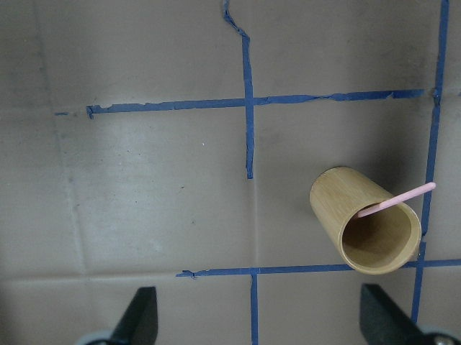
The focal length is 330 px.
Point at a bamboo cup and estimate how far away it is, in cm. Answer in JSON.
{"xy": [367, 230], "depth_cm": 41.0}
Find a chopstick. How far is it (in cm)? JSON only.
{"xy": [400, 199], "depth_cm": 31.0}
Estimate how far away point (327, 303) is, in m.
0.49
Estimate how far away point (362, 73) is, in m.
0.41
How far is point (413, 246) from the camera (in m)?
0.33
